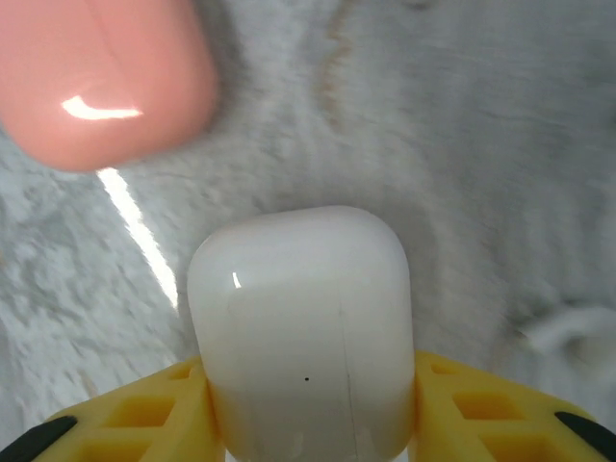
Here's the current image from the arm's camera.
does the surface at [538, 69] sit further than 7 cm away from the lens
a) No b) Yes
b)
How far off is the surface at [423, 258] from whoever took this picture?
a) 3.0 cm b) 5.6 cm c) 10.3 cm d) 1.6 cm
c)
Tell me the distance from the viewpoint to the surface at [542, 312].
a) 10.8 cm b) 16.7 cm c) 7.0 cm
a)
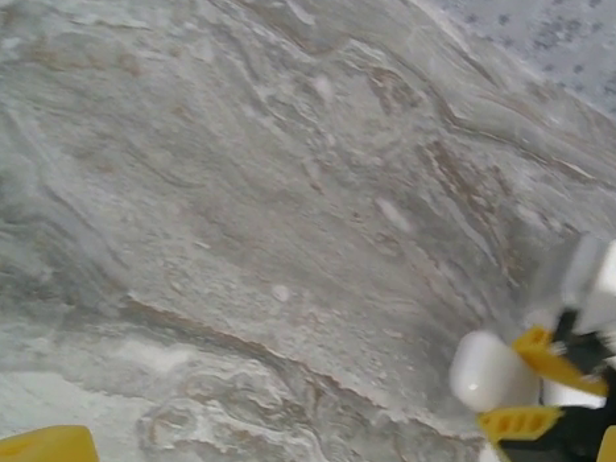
does the surface at [356, 44] sit further than 30 cm away from the lens
a) Yes b) No
a)
How far off is the surface at [8, 382] from whoever took this picture?
a) 82.1 cm b) 12.4 cm c) 23.2 cm d) 43.7 cm
c)
Tell me the distance from the viewpoint to the surface at [293, 90].
a) 145.7 cm b) 38.3 cm c) 19.6 cm d) 74.7 cm
b)
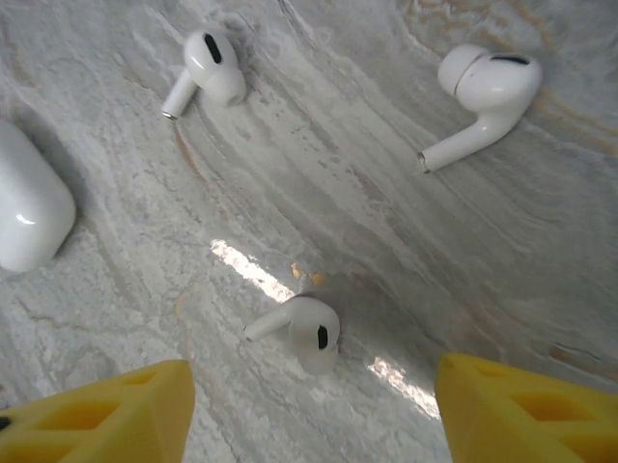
does the surface at [258, 34] sit further than 8 cm away from the lens
a) No b) Yes
b)
How far off is the surface at [223, 31] from whoever took this picture?
a) 12.1 cm b) 7.5 cm c) 31.3 cm d) 19.4 cm
a)
Tell me the distance from the viewpoint to the surface at [363, 34].
a) 10.5 cm b) 3.6 cm c) 6.2 cm
a)
